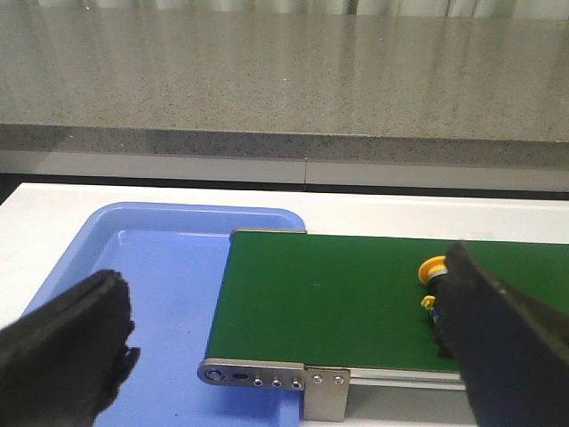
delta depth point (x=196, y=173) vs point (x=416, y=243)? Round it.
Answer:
0.19m
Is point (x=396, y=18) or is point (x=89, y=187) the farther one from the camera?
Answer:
point (x=396, y=18)
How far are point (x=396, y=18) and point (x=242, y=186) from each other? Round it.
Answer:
0.70m
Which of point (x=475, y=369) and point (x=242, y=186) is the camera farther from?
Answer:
point (x=242, y=186)
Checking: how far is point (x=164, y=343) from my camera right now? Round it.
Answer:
0.42m
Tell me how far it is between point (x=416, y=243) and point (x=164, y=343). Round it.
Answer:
0.26m
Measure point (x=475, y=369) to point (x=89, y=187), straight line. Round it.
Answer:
0.63m
